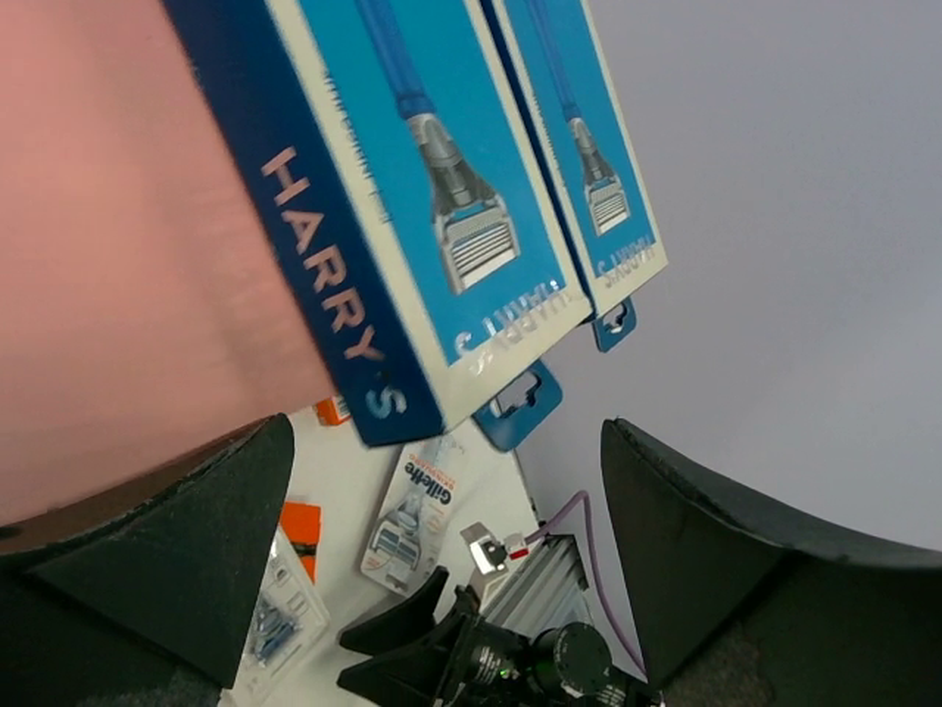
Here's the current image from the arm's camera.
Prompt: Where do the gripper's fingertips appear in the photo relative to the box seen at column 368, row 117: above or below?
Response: below

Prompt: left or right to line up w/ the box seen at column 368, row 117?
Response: left

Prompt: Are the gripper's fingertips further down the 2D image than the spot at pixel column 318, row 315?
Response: yes

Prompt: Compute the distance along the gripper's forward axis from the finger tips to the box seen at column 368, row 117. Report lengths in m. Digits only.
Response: 0.06

